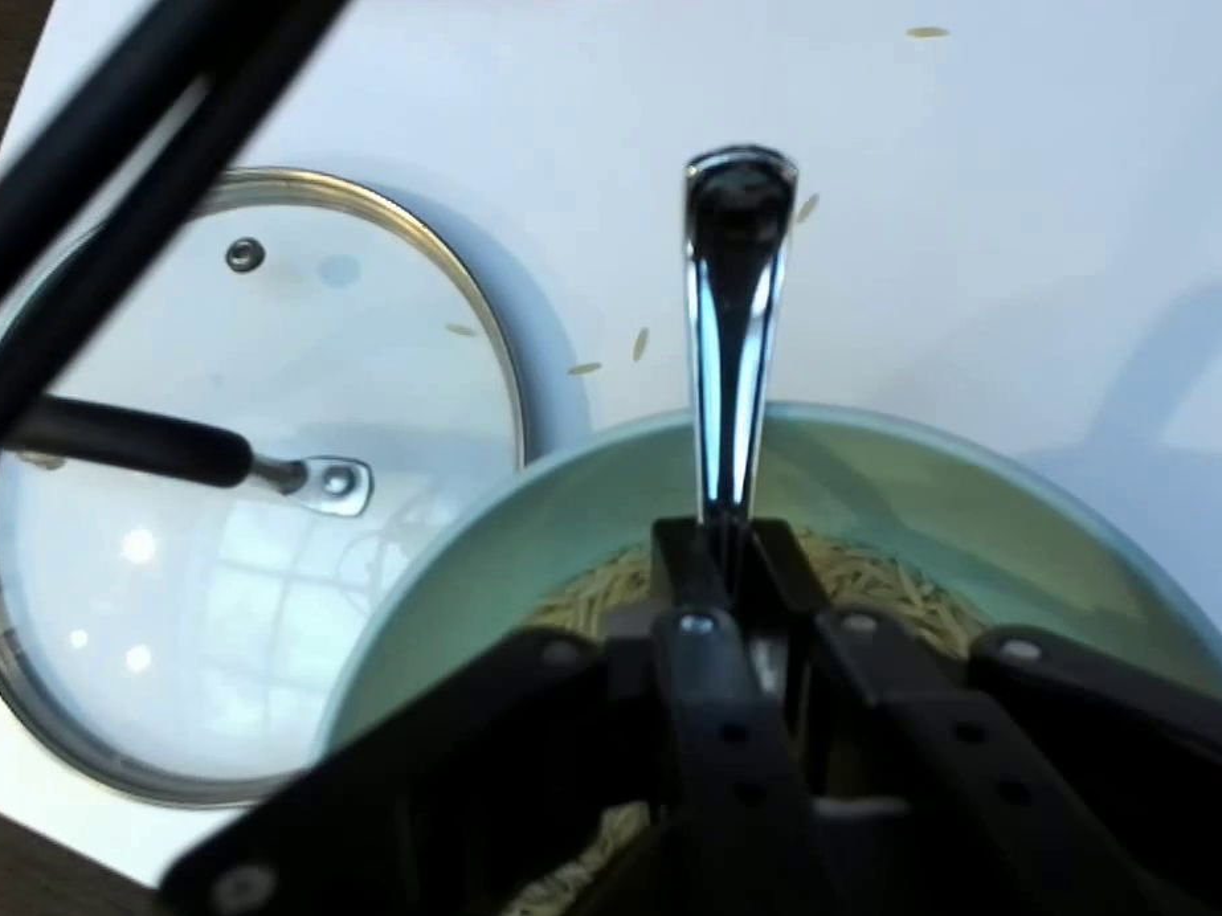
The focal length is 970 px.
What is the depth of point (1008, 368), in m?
0.22
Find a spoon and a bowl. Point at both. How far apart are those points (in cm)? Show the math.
Spoon: pixel (728, 331), depth: about 15.6 cm
Bowl: pixel (1049, 556), depth: about 17.5 cm
Gap in the image plane: about 7.2 cm
Depth gap = 17.5 - 15.6 = 1.9 cm
Total distance = sqrt(gap in the image plane^2 + depth gap^2) = sqrt(7.2^2 + 1.9^2) = 7.4 cm
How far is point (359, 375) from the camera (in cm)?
25.9
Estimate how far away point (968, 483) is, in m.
0.17
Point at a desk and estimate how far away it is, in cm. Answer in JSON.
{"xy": [1012, 212], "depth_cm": 22.7}
